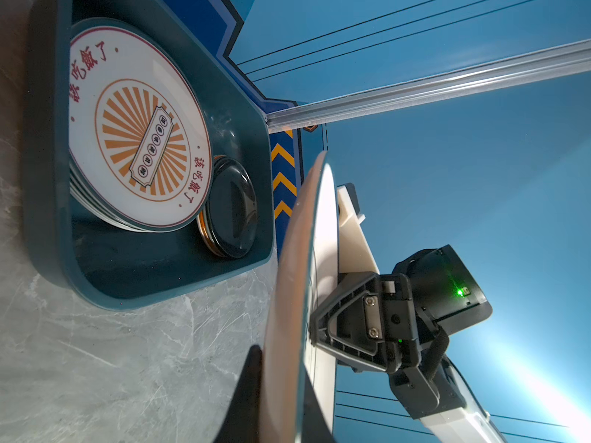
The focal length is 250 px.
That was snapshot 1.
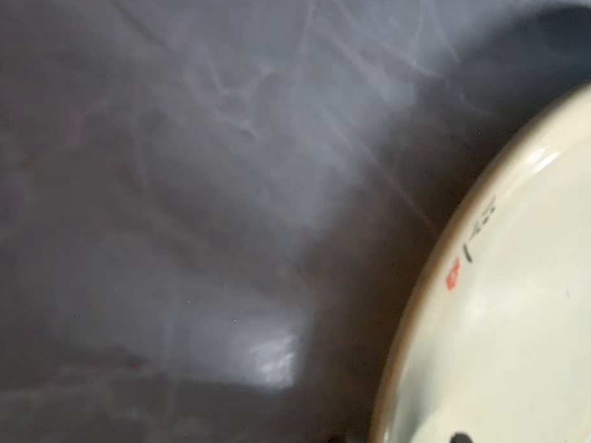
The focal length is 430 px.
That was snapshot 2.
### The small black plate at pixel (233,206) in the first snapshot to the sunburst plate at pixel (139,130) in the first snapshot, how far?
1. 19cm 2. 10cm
1

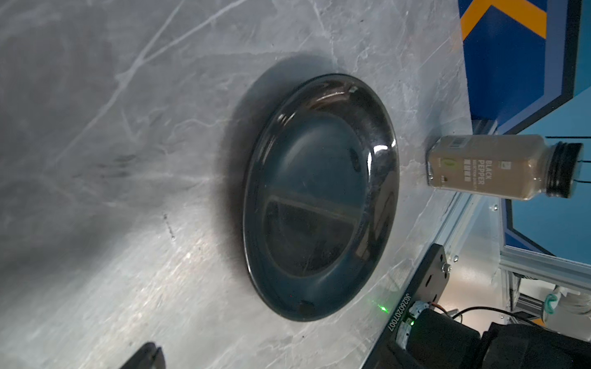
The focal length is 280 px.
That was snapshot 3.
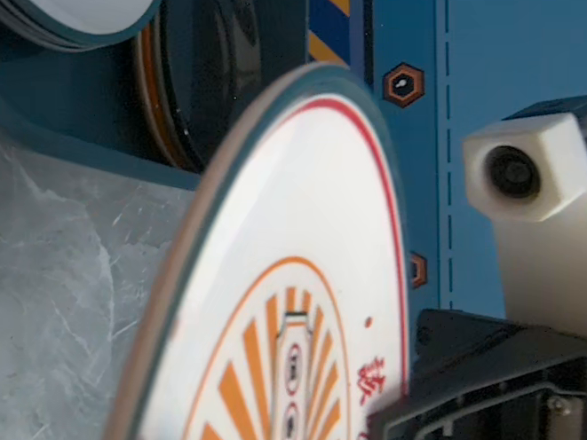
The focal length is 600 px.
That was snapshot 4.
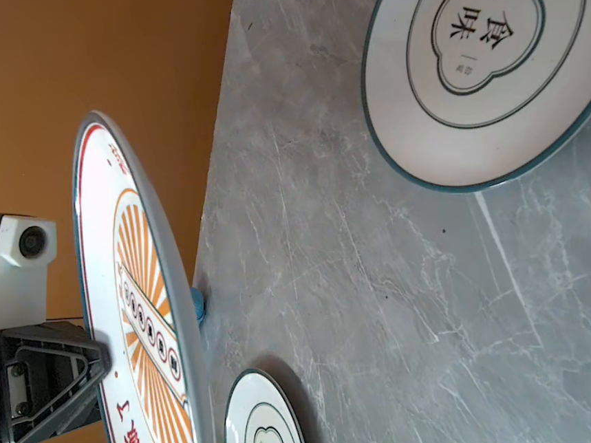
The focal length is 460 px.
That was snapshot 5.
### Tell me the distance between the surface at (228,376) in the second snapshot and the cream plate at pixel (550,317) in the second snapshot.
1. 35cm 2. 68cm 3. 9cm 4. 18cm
3

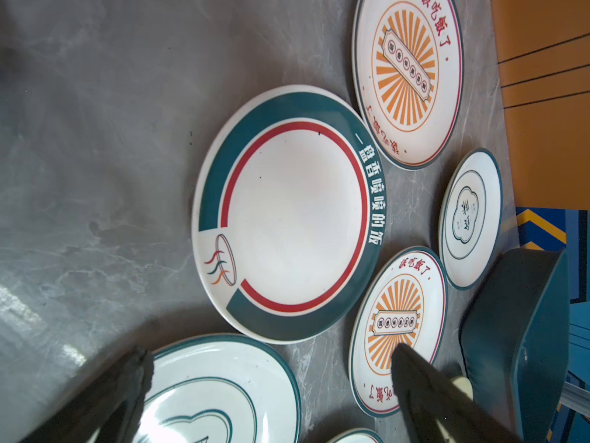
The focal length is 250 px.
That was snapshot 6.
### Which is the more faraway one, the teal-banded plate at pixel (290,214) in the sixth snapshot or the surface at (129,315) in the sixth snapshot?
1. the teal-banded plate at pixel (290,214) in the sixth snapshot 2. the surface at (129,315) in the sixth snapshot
1

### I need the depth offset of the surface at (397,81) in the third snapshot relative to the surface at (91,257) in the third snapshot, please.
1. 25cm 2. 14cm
2

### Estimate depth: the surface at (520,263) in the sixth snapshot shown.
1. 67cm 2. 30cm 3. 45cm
3

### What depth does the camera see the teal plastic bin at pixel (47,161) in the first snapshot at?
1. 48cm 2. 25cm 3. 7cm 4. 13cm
4

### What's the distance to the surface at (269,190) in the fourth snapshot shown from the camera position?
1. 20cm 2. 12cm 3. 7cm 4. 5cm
2

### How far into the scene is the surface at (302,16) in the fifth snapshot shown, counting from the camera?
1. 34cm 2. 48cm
2

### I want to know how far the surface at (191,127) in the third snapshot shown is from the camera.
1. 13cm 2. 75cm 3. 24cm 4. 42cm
1

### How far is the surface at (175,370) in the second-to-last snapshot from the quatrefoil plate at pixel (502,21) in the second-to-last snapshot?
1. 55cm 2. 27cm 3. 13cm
2

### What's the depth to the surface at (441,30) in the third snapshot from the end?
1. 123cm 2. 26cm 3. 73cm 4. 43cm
3

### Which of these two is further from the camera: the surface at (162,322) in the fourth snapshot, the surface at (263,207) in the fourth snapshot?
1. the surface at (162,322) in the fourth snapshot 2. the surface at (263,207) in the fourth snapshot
2

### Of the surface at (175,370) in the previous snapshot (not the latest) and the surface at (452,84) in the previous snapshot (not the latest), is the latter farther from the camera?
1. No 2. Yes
2

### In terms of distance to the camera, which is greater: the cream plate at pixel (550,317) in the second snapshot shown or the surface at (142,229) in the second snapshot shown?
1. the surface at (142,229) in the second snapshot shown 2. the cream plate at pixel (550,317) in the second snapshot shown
2

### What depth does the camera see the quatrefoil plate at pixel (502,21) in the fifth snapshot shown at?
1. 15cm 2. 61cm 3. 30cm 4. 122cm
3

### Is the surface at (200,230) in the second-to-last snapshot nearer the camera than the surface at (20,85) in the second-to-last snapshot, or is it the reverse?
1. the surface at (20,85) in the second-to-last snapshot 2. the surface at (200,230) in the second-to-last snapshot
1

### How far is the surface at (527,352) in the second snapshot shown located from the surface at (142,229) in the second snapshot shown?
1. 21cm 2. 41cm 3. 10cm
3

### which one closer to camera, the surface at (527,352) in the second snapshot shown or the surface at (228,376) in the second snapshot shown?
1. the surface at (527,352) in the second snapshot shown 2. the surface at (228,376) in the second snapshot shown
2

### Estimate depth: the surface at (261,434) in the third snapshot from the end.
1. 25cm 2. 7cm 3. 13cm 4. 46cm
3

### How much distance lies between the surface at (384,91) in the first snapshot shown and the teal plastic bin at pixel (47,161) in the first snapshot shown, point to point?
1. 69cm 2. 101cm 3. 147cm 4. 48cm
1

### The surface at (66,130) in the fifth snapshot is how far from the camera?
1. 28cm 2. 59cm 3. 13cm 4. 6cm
2

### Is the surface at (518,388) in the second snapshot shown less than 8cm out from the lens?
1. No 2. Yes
1

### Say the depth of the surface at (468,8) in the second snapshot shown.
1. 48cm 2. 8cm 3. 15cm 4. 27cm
2

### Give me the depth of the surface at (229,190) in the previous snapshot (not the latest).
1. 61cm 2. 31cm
1

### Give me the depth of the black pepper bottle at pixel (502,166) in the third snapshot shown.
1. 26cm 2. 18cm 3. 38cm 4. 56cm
1

